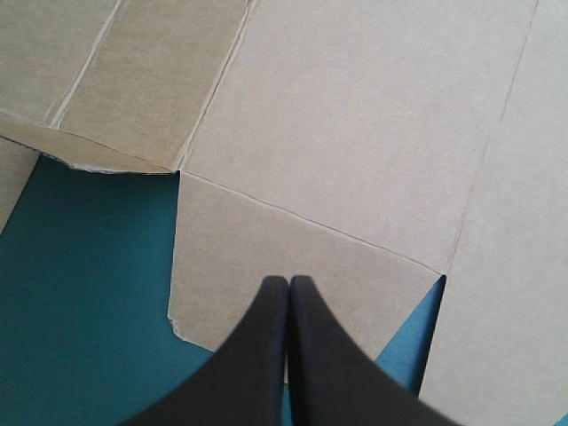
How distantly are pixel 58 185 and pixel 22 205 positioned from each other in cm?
2.6

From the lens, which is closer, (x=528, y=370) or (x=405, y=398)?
(x=405, y=398)

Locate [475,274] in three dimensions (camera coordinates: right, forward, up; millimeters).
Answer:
(120, 275, -51)

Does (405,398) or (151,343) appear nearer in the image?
(405,398)

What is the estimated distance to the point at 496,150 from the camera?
0.289 m

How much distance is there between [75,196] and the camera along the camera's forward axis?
0.958ft

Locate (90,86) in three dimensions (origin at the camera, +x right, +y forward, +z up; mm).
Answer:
(-133, 305, 73)

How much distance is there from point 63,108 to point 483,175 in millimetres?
284

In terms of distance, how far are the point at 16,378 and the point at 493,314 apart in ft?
0.968

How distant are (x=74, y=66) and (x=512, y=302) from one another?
12.92 inches

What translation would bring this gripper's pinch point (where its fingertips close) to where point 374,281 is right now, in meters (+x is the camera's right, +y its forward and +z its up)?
(0.056, 0.153, -0.024)

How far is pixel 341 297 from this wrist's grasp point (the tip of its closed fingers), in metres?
0.160

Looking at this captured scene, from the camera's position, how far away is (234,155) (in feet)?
0.962

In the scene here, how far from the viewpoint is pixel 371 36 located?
0.307 m

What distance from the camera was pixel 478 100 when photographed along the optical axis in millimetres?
296

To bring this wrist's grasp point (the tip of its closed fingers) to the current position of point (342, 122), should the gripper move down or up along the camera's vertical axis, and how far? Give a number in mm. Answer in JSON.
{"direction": "up", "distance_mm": 80}

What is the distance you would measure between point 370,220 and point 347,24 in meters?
0.139

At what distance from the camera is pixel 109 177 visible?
294mm

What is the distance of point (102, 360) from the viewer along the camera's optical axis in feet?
0.888

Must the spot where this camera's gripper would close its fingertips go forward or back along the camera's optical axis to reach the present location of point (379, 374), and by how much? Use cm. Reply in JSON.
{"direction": "back", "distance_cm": 4.8}

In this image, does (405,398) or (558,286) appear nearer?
(405,398)

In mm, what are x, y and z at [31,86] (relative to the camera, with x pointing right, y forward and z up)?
(-174, 307, 73)

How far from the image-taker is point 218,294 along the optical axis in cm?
27.7

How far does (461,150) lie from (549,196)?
0.061 meters

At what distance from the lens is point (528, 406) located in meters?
0.260
